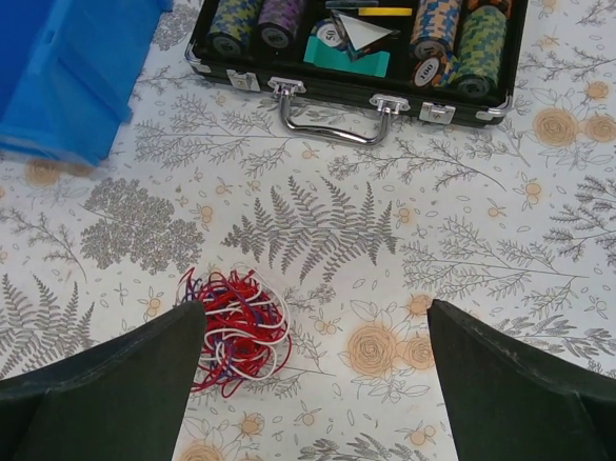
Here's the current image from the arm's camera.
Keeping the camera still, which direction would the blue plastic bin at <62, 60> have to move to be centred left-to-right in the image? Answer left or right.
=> right
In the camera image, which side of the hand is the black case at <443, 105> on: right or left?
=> right
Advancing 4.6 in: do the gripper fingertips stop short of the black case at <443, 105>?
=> yes
